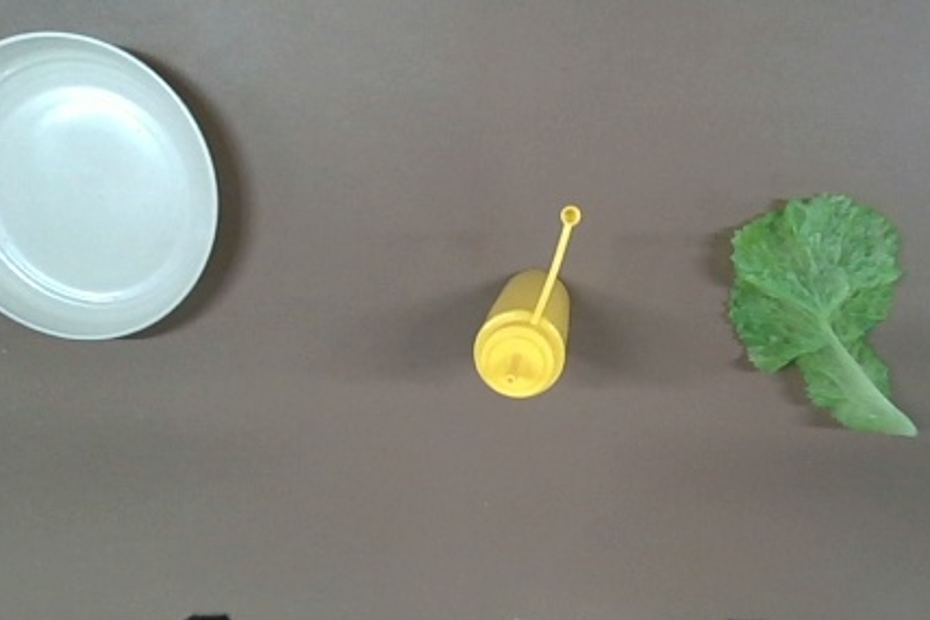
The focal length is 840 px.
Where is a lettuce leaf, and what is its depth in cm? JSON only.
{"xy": [820, 305], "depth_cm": 54.2}
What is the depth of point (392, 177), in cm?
55.9
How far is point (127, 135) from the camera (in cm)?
55.3
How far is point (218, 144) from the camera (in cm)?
55.8
